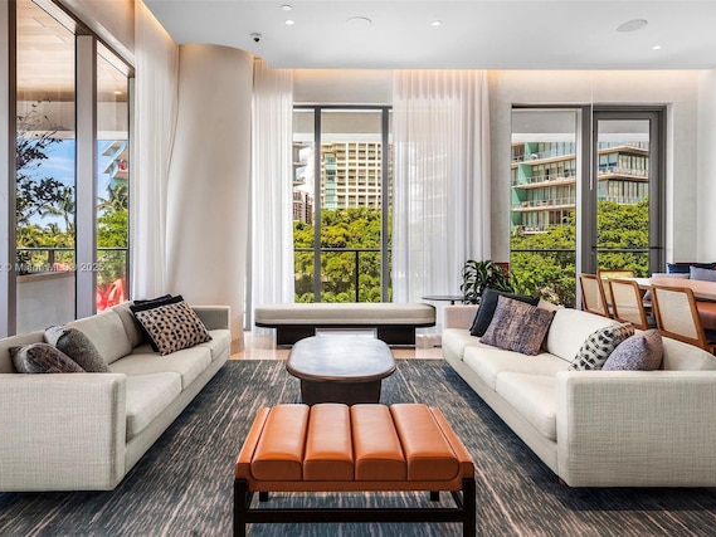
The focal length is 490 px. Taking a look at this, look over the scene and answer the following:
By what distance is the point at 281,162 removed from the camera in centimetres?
607

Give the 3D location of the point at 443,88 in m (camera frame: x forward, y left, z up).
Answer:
(6.20, -1.07, 2.26)

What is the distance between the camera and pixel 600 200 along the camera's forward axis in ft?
21.4

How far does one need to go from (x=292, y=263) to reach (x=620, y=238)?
4.28 m

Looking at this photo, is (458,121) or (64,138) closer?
(64,138)

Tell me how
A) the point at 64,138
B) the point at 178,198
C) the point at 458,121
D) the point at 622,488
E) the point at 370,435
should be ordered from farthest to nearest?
the point at 458,121 > the point at 178,198 > the point at 64,138 > the point at 622,488 > the point at 370,435

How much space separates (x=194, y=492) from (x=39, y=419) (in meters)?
0.75

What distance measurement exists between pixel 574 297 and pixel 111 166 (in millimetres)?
5761

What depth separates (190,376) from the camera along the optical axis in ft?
10.5

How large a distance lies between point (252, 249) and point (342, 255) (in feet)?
3.89

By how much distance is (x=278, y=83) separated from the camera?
6059 mm

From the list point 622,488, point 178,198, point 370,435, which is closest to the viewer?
point 370,435

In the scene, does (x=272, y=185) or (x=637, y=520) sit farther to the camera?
(x=272, y=185)

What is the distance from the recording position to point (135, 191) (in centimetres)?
440

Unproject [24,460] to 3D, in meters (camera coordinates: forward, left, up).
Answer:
(2.08, 1.43, -0.83)

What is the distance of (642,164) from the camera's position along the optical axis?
21.5 feet

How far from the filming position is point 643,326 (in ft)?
13.5

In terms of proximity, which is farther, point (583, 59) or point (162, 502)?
point (583, 59)

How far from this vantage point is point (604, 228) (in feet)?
21.4

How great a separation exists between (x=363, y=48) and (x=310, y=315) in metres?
2.88

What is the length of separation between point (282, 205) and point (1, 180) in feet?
11.0

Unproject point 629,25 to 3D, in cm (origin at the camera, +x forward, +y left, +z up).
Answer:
(471, -256, 229)

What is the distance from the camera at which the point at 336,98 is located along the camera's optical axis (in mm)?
6229
